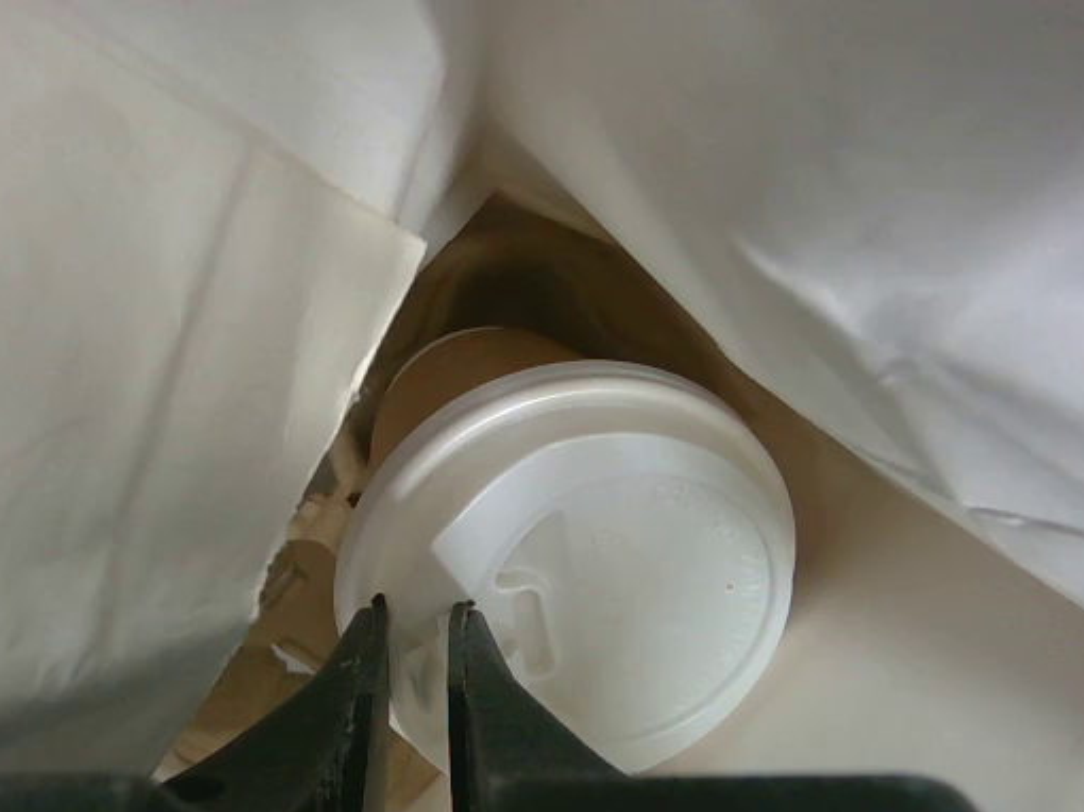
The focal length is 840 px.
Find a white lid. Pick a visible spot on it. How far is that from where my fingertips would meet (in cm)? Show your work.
Where the fingertips would meet: at (424, 625), depth ≈ 14.9 cm
White lid: at (596, 500), depth ≈ 13.5 cm
Forward = object depth - fingertip depth = 13.5 - 14.9 = -1.4 cm
Right of the fingertips ≈ 2.8 cm
Down from the fingertips ≈ -2.2 cm
Distance = √(forward² + right² + down²) = √((-1.4)² + 2.8² + (-2.2)²) = 3.8 cm
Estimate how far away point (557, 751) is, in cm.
8.4
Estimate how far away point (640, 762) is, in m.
0.16
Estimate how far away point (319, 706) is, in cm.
9.8
